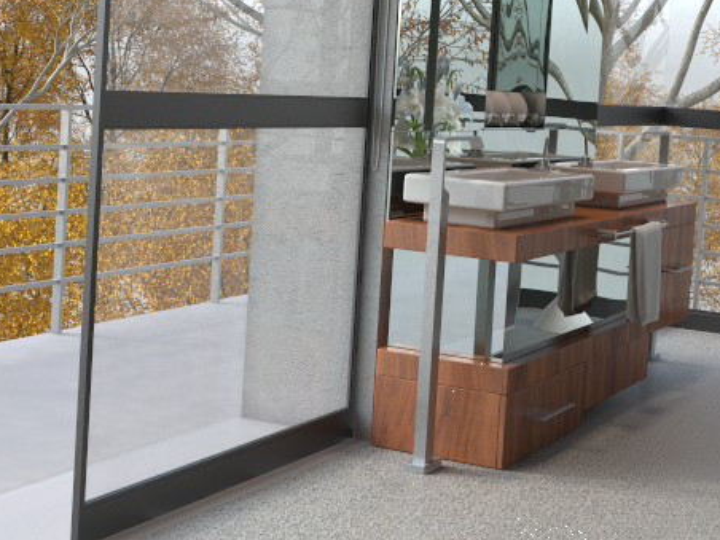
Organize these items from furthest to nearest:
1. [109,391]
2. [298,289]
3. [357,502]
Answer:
[109,391] > [298,289] > [357,502]

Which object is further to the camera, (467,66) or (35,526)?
(467,66)

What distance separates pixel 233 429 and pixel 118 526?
10.1 ft

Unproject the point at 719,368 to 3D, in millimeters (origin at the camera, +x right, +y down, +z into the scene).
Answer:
(1522, 424, 5926)

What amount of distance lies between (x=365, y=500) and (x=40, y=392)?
1.56 m

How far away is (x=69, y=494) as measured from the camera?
3912mm

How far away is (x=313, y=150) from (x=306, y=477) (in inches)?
113

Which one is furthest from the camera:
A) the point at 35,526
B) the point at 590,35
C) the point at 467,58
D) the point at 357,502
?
the point at 590,35

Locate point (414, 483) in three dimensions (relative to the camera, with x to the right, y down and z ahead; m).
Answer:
(0.16, 0.61, 4.12)

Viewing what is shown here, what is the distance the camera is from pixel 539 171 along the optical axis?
4.86m

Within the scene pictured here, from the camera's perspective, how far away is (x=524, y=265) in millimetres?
4372

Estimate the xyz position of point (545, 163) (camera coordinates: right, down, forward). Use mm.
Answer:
(645, -370, 4878)

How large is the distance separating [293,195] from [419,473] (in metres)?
2.73

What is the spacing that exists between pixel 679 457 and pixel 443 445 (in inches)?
30.4

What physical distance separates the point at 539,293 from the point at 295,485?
39.7 inches

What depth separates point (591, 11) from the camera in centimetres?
575

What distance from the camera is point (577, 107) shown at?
5683 mm

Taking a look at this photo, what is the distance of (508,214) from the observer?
4370 mm

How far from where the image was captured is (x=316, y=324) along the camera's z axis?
6641 mm

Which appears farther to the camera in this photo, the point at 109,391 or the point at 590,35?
the point at 109,391

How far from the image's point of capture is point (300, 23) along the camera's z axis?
6843 mm

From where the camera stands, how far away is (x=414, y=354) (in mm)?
4391

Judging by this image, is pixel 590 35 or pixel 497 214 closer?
pixel 497 214
